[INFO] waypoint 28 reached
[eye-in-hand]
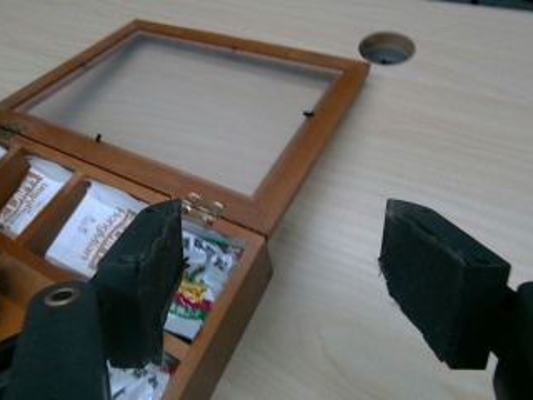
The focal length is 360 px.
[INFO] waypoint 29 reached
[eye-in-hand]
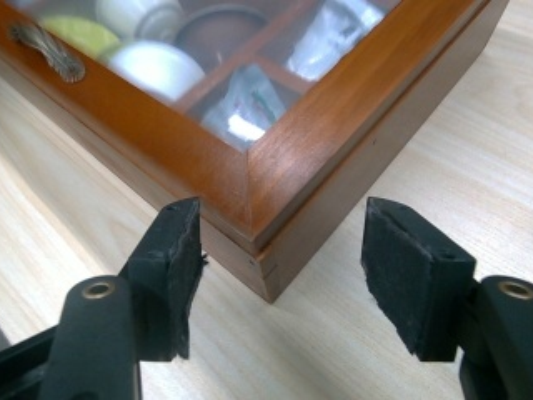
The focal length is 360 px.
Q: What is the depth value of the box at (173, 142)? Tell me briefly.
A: In camera coordinates, the box at (173, 142) has a depth of 4.6 inches.
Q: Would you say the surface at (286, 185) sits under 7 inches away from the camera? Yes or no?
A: yes
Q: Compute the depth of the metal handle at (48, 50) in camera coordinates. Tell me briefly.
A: From the lens, the metal handle at (48, 50) is about 5.7 inches away.
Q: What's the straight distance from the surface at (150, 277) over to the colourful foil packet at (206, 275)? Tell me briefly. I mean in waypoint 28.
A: The distance from the surface at (150, 277) to the colourful foil packet at (206, 275) is 4.7 inches.
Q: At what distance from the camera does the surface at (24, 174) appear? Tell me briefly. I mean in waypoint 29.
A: The surface at (24, 174) is at a depth of 7.7 inches.
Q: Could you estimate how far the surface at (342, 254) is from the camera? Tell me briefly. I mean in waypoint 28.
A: The distance from the camera to the surface at (342, 254) is 9.2 inches.
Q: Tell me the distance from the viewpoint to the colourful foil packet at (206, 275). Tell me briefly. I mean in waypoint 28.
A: Measured from the camera, the colourful foil packet at (206, 275) is 7.5 inches away.
